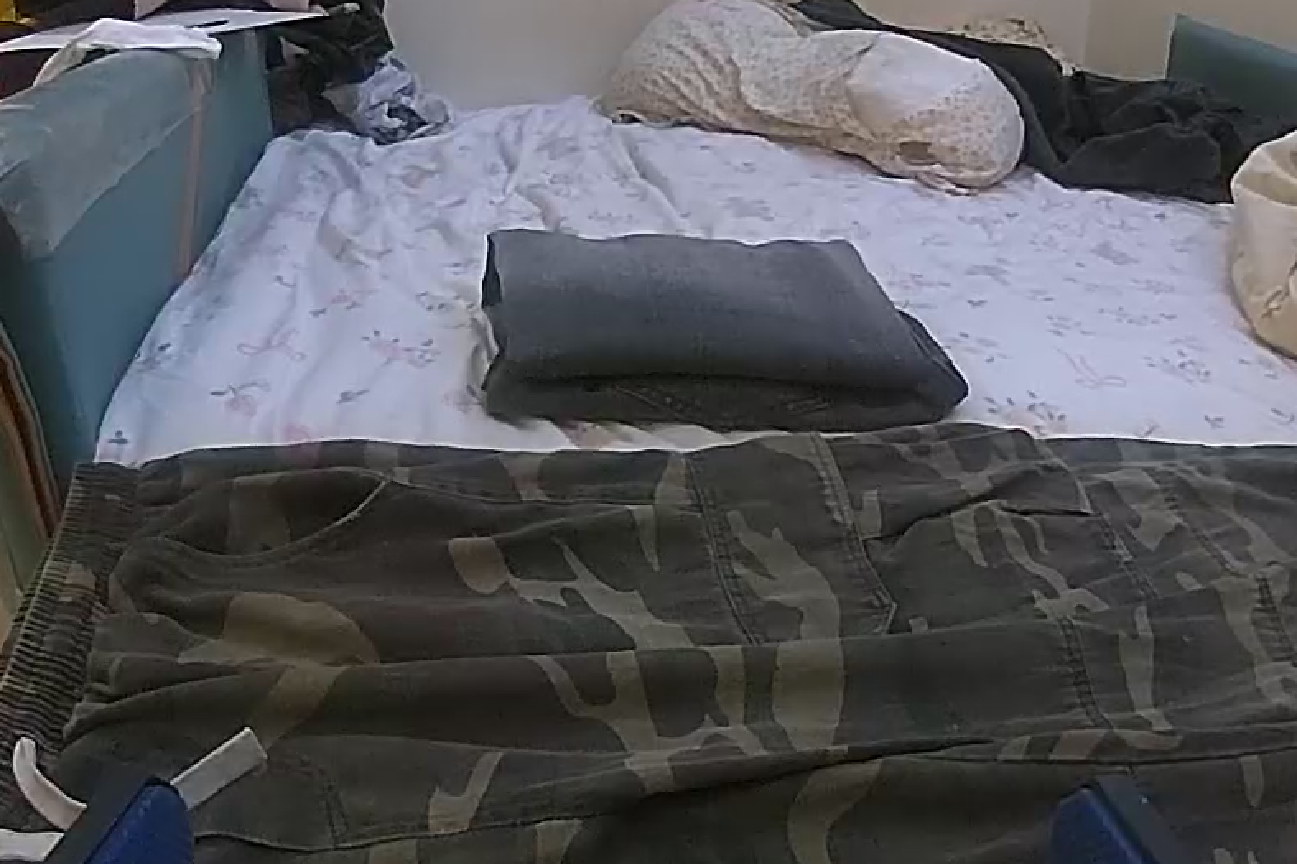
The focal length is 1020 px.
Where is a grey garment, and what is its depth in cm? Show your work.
Location: (608, 329)
Edges: (491, 324), (930, 340)
Size in pixels = sqrt((930 - 491)**2 + (340 - 324)**2) = 439 px
True size ~ 27.7 cm
Distance = focal length * true size / size in pixels = 1020 * 27.7 / 439 = 64.4 cm
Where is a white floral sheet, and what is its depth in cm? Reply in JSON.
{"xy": [1083, 315], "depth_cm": 77.5}
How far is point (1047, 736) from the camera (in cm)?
36.0
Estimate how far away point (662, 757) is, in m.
0.362
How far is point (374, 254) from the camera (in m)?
0.851
